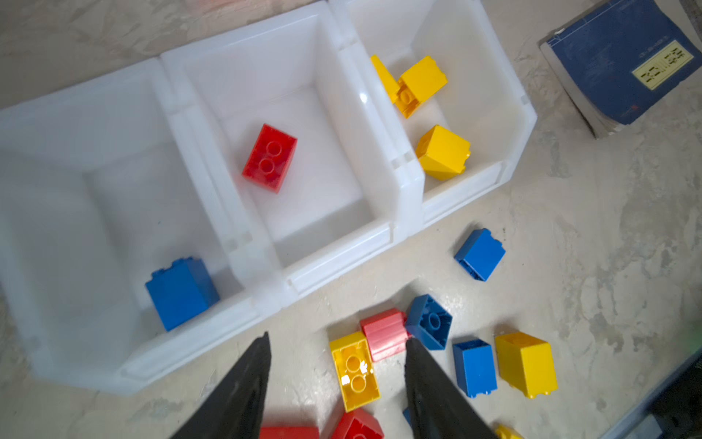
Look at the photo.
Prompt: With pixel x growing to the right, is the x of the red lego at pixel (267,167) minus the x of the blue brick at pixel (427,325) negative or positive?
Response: negative

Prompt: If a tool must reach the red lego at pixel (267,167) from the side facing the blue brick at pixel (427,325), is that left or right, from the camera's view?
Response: right

